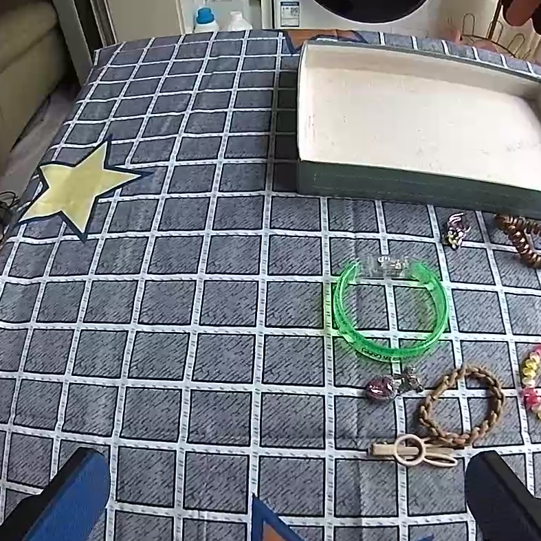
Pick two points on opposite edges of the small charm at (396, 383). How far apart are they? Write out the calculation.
Real size ≈ 3.3 cm
Edges: (366, 395), (417, 376)
Size in the image = √((417 − 366)² + (395 − 376)²) = 54 px
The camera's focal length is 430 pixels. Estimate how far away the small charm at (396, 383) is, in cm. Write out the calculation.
Depth = focal length × real size ÷ size in the image = 430 × 3.3 ÷ 54 = 26.3 cm
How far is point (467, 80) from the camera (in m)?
0.40
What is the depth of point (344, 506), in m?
0.23
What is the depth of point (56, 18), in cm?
89.8
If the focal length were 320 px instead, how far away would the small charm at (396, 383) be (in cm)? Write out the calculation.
Depth = focal length × real size ÷ size in the image = 320 × 3.3 ÷ 54 = 19.6 cm
